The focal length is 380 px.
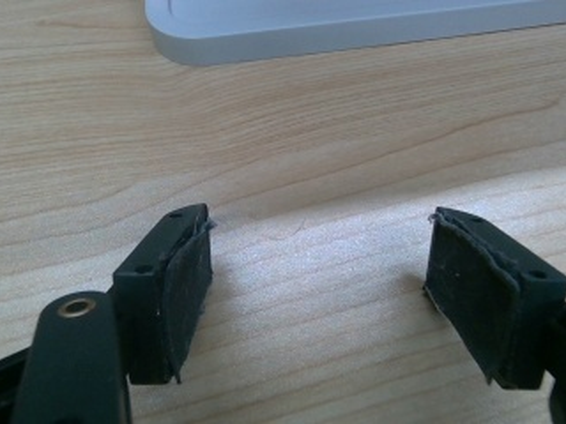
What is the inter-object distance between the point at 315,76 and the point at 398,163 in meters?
0.05

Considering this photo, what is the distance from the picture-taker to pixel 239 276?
107 mm

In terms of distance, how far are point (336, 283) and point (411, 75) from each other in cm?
9.1

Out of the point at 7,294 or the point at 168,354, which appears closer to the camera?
the point at 168,354

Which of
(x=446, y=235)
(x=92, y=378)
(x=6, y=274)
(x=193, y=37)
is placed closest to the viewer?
(x=92, y=378)

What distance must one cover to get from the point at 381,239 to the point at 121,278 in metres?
0.07

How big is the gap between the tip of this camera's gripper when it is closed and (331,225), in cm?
0.6

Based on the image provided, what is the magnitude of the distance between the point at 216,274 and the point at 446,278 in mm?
60

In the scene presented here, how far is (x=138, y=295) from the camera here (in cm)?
6.5

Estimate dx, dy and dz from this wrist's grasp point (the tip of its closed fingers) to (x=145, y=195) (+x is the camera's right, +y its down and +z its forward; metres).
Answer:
(-0.053, -0.012, 0.008)

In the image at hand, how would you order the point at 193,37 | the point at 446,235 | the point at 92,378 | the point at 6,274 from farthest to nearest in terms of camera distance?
1. the point at 193,37
2. the point at 6,274
3. the point at 446,235
4. the point at 92,378

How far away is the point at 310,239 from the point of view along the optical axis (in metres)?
0.11

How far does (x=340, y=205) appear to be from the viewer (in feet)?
0.39

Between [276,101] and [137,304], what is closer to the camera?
[137,304]

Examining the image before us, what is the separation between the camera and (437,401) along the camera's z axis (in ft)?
0.30

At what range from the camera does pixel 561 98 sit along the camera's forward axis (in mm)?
143

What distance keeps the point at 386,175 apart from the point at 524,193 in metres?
0.04

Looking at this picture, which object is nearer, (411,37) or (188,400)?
(188,400)

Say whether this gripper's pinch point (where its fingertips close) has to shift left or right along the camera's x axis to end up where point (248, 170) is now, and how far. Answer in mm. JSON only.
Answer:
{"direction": "left", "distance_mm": 21}

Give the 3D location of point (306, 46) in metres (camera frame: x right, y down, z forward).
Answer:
(0.010, -0.066, 0.152)

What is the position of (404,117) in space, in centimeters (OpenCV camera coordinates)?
(4.4, -3.4, 13.8)

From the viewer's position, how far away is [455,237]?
3.18 inches

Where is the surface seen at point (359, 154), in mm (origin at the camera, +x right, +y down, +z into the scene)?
(26, -19, 129)

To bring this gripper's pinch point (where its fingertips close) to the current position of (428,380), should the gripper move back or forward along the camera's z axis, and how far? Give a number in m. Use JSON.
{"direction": "back", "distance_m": 0.018}

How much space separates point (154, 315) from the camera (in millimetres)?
66

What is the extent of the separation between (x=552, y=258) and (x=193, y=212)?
0.10 metres

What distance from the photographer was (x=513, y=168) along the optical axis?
4.99 inches
